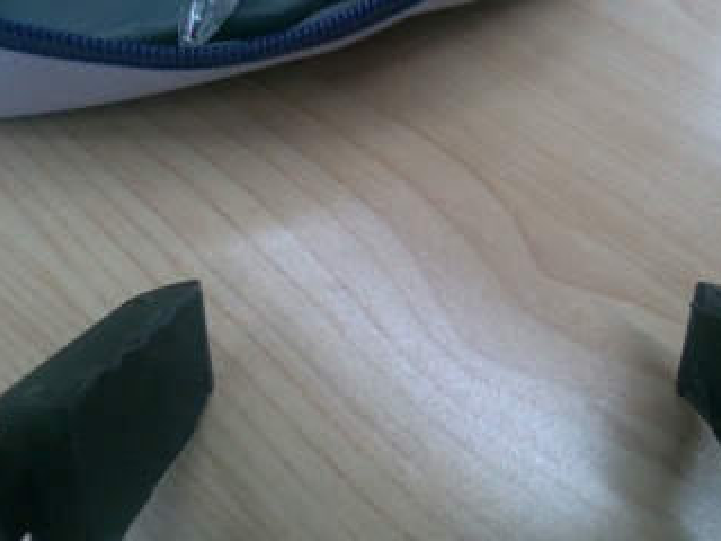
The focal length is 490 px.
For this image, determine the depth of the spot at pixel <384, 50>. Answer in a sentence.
From where the picture was taken, the spot at pixel <384, 50> is about 5.5in away.
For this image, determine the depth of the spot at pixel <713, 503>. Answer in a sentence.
From where the picture was taken, the spot at pixel <713, 503> is about 3.3in away.
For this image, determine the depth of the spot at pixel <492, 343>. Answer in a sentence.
From where the picture was taken, the spot at pixel <492, 343> is about 3.9in away.
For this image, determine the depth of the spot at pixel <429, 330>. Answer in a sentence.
From where the picture was taken, the spot at pixel <429, 330> is about 4.0in away.
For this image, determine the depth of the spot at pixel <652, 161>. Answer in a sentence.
From where the picture was taken, the spot at pixel <652, 161> is about 4.6in away.
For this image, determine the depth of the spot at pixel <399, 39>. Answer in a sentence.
From where the picture was taken, the spot at pixel <399, 39> is about 5.6in away.
